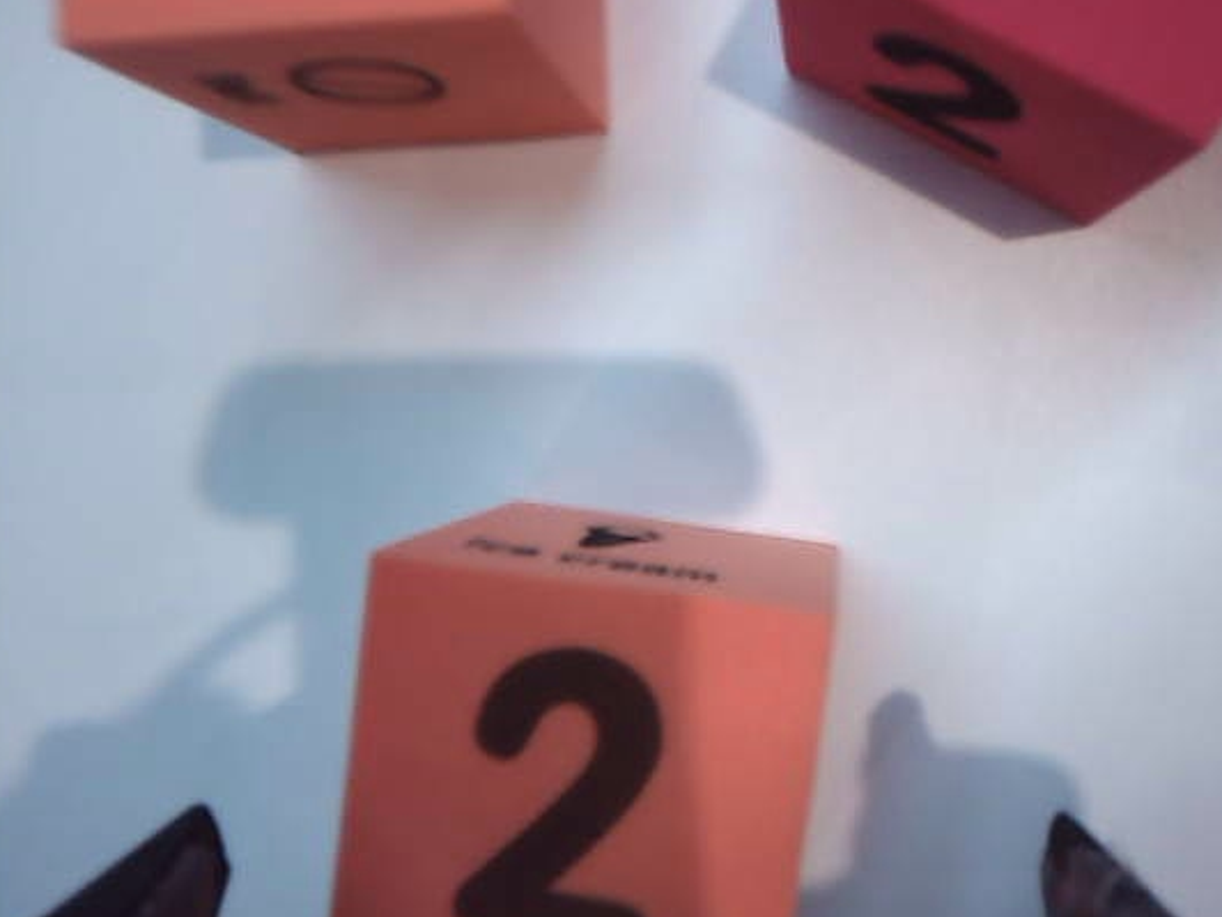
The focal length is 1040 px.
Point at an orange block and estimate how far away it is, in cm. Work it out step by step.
Location: (593, 692)
Edges: (355, 733), (809, 786)
Size in pixels = √((809 - 355)² + (786 - 733)²) = 457 px
Physical size ≈ 4.8 cm
Depth = focal length · physical size / size in pixels = 1040 · 4.8 / 457 = 10.9 cm
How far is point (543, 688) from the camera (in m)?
0.109
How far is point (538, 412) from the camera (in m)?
0.160
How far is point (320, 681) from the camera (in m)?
0.164
